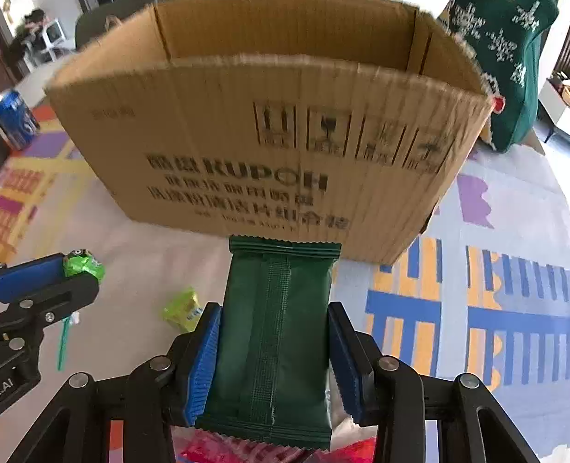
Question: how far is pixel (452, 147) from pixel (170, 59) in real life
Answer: approx. 25.9 centimeters

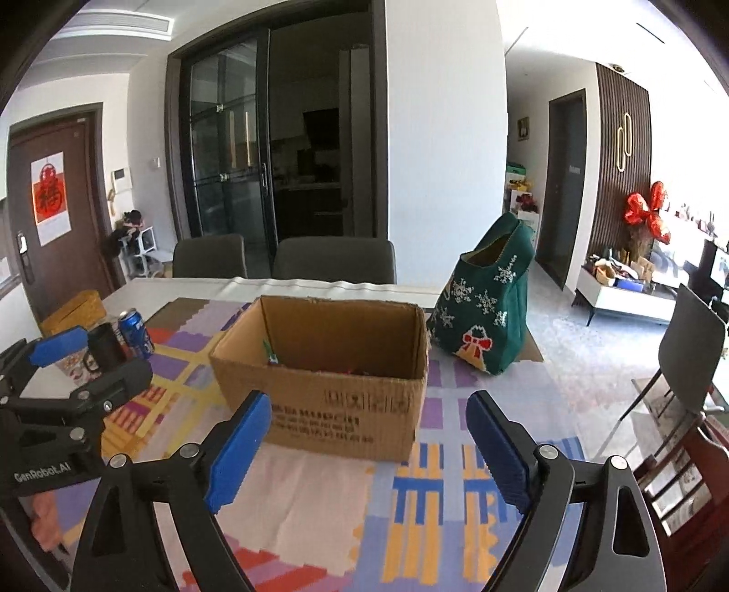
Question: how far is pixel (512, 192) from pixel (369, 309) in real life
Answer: approx. 376.9 centimeters

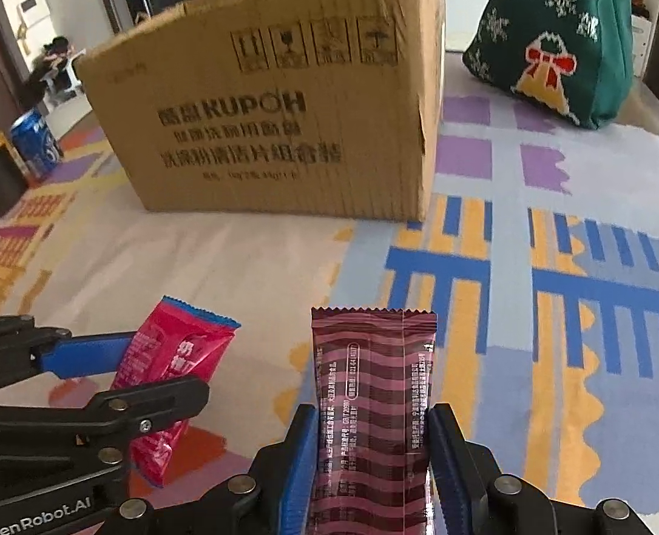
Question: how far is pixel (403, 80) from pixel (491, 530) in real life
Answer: approx. 17.2 centimeters

